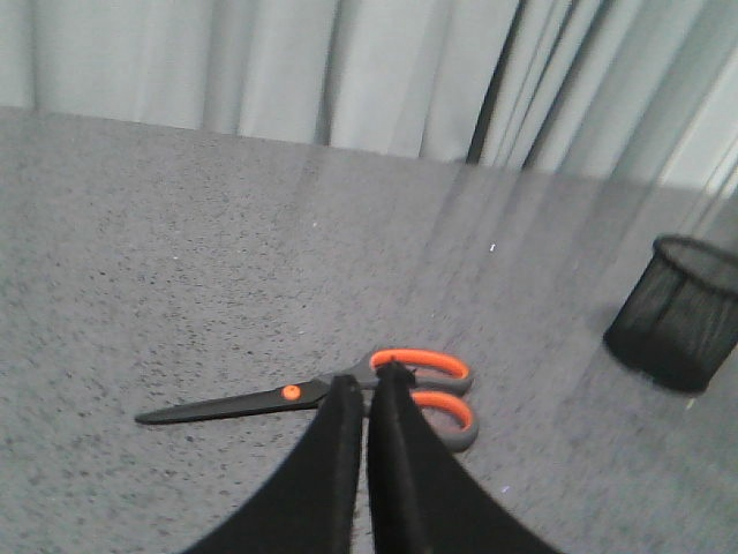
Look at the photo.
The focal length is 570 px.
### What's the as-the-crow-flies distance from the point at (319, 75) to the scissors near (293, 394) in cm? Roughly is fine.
42

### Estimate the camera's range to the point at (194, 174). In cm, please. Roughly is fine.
51

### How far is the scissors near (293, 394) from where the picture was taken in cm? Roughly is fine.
31

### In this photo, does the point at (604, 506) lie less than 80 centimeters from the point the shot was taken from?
yes

